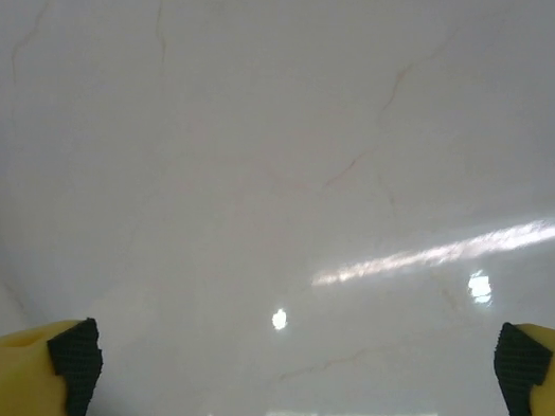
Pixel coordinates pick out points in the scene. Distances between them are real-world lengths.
Q1. distance from the spot at pixel (96, 268) to the spot at pixel (265, 55)?
A1. around 27.7 centimetres

Q2. how far away is the spot at pixel (31, 333) from the camera in this shot
A2. around 8.6 centimetres

Q3. What's the z-distance of the spot at pixel (96, 268) from the camera?
A3. around 41.4 centimetres

Q4. camera to the spot at pixel (324, 372) distance pls
A4. around 34.1 centimetres

